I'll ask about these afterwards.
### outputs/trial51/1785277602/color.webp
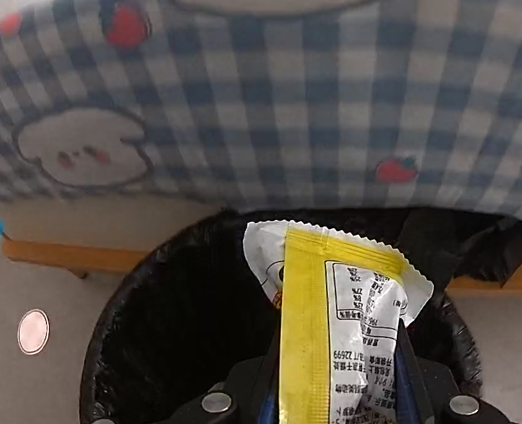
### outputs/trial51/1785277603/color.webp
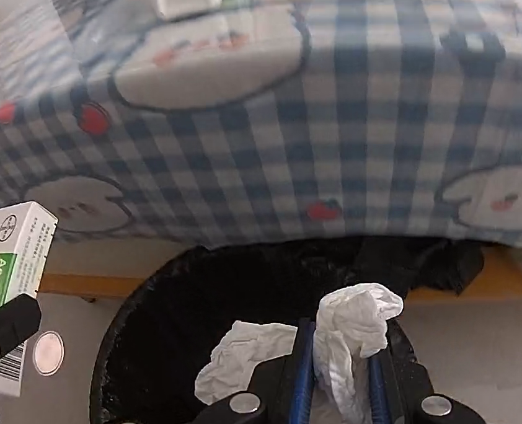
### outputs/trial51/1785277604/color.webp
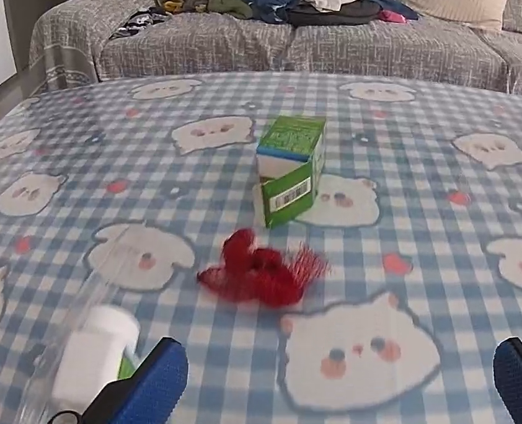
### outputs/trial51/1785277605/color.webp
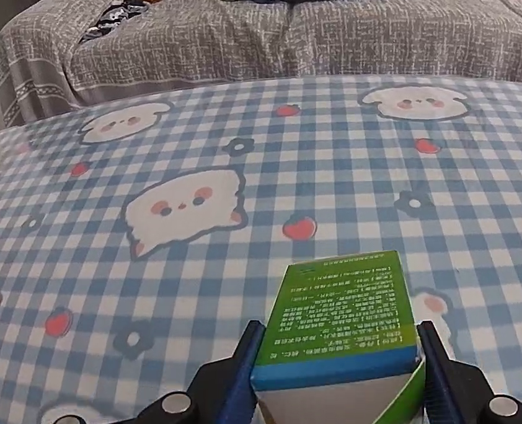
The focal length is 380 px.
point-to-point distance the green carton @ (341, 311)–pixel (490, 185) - 22.4 cm.
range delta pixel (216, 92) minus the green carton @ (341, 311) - 32.3 cm.
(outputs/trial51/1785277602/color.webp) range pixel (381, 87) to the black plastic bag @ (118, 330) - 25.1 cm.
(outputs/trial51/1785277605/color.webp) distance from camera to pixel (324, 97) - 39.2 cm.
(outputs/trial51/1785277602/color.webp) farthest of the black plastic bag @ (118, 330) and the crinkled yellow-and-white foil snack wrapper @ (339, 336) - The black plastic bag.
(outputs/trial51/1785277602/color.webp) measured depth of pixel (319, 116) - 17.6 cm.
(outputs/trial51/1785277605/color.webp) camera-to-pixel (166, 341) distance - 21.8 cm.
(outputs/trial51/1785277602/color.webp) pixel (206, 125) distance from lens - 19.4 cm.
